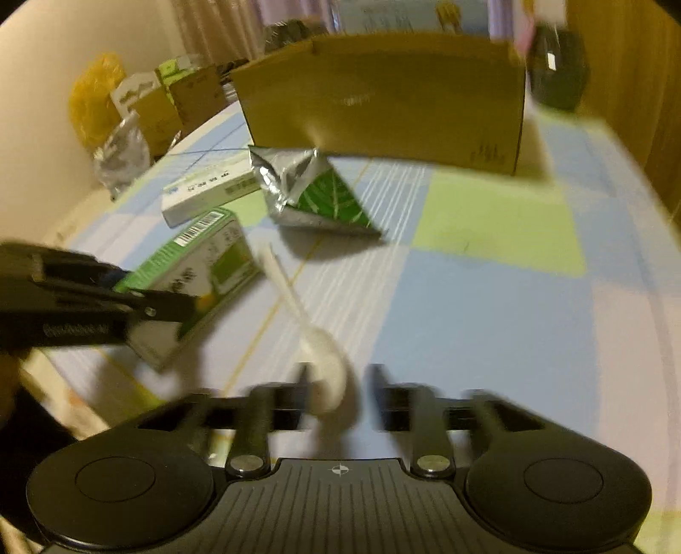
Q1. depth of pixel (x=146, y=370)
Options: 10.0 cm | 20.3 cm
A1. 20.3 cm

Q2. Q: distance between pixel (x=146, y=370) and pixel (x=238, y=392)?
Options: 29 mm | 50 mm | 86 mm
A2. 86 mm

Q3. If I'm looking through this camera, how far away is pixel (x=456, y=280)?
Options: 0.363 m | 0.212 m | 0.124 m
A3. 0.212 m

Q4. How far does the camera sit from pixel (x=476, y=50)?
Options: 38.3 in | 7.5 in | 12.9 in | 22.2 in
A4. 12.9 in

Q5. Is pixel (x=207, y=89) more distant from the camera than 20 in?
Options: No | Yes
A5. Yes

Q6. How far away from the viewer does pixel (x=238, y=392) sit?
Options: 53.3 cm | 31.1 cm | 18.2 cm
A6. 18.2 cm

